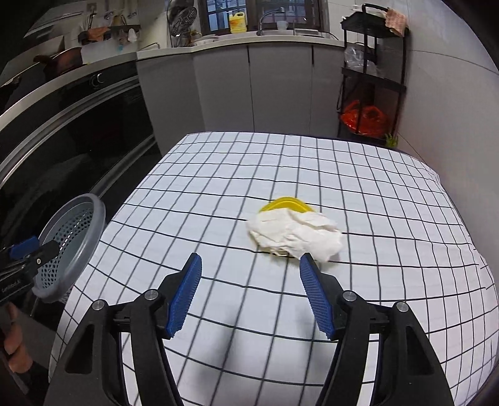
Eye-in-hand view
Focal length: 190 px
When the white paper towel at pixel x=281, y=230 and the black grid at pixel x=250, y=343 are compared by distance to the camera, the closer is the black grid.
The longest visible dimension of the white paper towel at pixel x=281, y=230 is 4.5 inches.
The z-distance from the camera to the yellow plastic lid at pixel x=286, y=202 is 10.0 inches.
